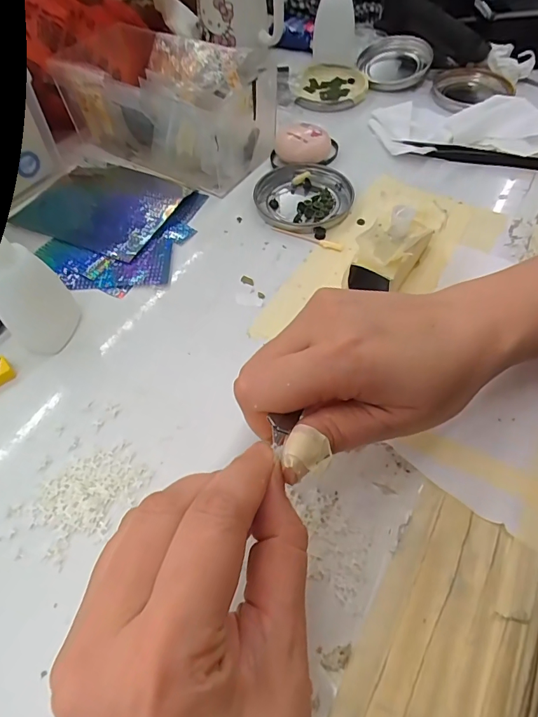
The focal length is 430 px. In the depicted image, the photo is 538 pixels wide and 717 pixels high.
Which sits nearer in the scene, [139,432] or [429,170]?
[139,432]

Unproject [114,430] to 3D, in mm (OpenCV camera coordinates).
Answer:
(-89, 42, 248)

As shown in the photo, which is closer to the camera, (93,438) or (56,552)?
(56,552)

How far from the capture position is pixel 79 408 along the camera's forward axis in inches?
10.11

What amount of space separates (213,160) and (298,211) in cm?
7.8

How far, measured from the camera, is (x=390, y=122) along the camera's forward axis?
0.411m

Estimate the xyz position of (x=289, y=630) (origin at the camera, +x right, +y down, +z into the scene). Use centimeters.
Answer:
(0.6, 8.2, 13.1)

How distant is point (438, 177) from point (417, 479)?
0.914 feet

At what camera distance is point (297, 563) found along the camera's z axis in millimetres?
141

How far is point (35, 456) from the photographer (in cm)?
24.0

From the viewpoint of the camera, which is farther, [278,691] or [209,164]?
[209,164]

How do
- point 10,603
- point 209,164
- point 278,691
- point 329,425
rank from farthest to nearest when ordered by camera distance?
point 209,164
point 10,603
point 329,425
point 278,691

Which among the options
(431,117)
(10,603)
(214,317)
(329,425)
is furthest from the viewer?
(431,117)

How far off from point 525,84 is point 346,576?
0.519 m

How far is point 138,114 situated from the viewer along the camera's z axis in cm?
35.1

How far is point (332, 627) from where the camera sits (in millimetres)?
193

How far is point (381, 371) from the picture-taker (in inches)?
6.38

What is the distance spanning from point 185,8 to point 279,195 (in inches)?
9.66

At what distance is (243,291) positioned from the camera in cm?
30.6

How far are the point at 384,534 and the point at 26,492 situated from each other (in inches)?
7.36

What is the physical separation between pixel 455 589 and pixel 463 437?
0.079m

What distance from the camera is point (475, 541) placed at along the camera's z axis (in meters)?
0.206

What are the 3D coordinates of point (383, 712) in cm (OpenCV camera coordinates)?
(4.5, 14.0, 17.0)
